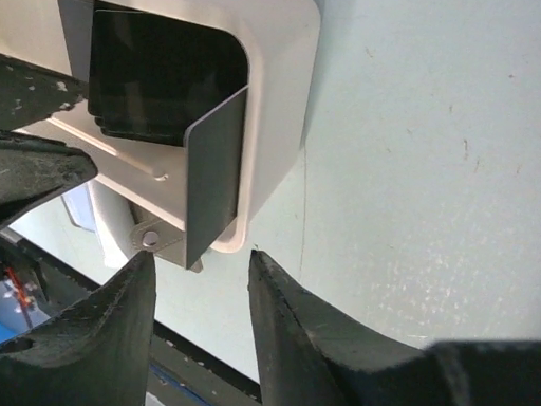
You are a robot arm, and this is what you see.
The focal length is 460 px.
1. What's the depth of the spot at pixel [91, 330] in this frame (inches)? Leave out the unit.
3.1
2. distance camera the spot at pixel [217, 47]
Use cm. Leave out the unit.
17.4
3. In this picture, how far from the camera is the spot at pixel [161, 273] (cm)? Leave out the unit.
35.3
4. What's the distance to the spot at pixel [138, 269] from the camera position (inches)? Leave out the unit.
4.6
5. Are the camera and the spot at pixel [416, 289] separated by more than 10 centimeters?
Yes
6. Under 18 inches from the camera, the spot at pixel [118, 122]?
Yes
